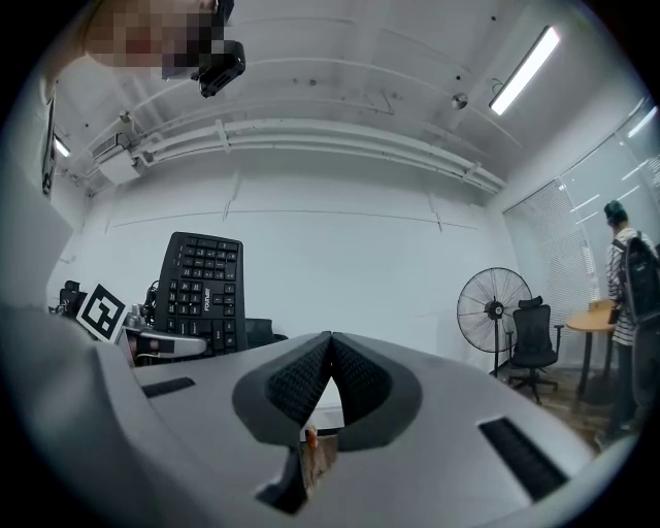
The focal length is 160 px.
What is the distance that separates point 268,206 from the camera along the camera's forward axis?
0.79m

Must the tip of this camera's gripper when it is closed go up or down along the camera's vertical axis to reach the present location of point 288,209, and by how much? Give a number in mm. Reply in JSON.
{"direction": "up", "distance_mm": 337}

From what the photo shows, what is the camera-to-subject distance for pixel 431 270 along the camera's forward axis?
3.436 ft

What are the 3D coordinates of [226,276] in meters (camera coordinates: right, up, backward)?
(-0.191, -0.029, -0.253)

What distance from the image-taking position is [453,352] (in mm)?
1071

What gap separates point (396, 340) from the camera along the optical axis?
3.017 ft

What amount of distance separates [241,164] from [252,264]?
0.61m

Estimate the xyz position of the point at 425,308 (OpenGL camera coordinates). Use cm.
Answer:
(68.5, -34.5, -100.3)

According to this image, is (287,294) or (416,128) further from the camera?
(416,128)

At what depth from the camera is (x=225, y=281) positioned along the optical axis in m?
0.25

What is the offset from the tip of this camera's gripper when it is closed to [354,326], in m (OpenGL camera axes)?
(0.142, -0.323, -0.747)

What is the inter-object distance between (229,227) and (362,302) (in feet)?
2.77

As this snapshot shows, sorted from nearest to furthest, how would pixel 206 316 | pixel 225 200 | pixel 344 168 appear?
pixel 206 316 < pixel 225 200 < pixel 344 168

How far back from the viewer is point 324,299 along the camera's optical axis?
0.82 metres

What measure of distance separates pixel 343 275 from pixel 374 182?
686 millimetres

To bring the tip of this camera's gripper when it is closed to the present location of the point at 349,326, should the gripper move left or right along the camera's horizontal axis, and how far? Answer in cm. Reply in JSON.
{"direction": "right", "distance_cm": 11.1}

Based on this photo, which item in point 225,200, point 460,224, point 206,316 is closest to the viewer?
point 206,316

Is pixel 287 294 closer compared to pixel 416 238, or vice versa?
pixel 287 294

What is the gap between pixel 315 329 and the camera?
79.4 centimetres

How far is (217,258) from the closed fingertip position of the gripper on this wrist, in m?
0.26

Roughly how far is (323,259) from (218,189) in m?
0.73

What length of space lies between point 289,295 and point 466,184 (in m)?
2.18

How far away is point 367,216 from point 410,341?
2.993ft

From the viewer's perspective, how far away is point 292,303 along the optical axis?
2.548 feet

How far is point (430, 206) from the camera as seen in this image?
1114 millimetres

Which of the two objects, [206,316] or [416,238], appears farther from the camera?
[416,238]

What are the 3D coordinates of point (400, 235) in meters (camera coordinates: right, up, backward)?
(0.474, 0.175, -0.998)
